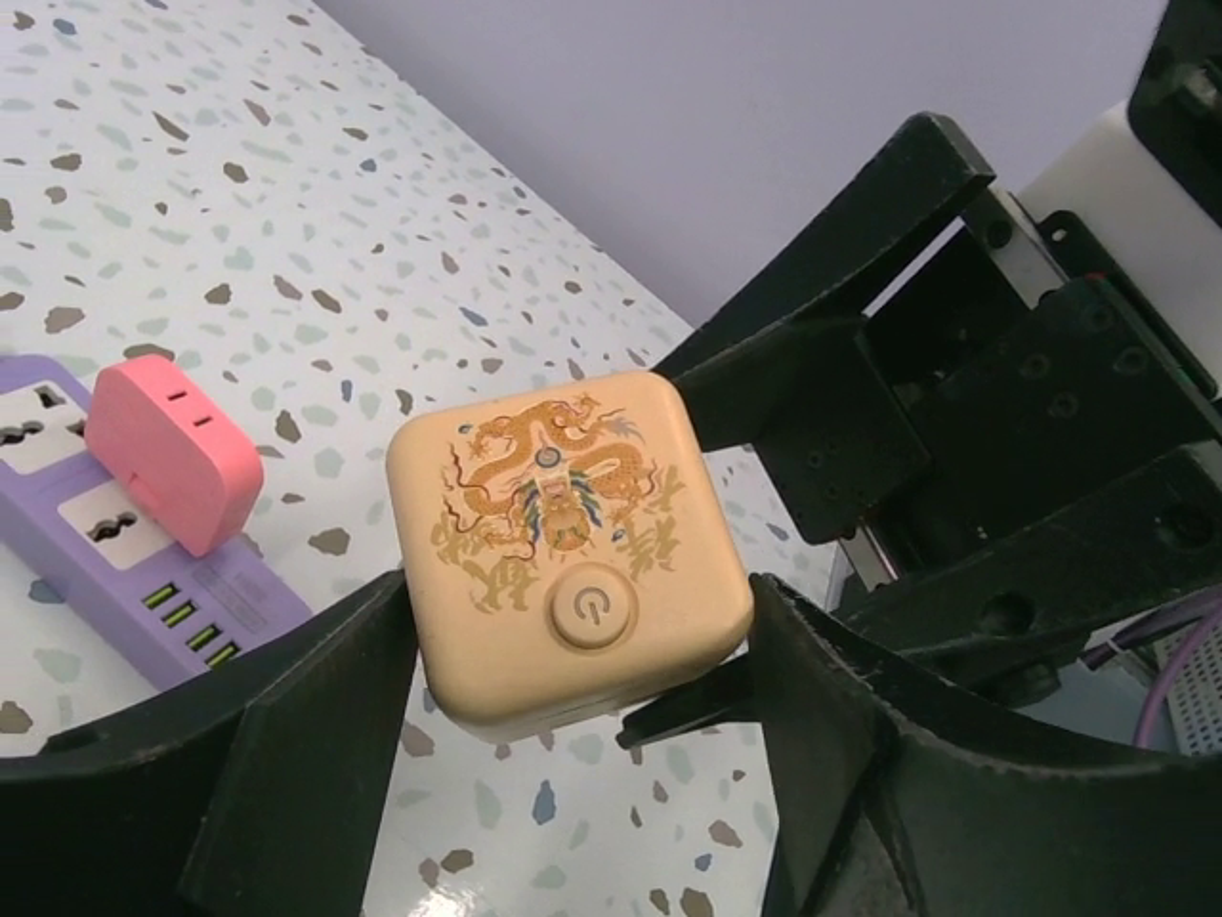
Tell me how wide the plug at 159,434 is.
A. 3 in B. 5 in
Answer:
A. 3 in
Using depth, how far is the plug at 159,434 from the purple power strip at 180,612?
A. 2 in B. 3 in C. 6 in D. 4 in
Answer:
B. 3 in
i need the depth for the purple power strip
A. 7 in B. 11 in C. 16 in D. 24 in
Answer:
B. 11 in
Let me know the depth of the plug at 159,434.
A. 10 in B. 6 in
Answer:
A. 10 in
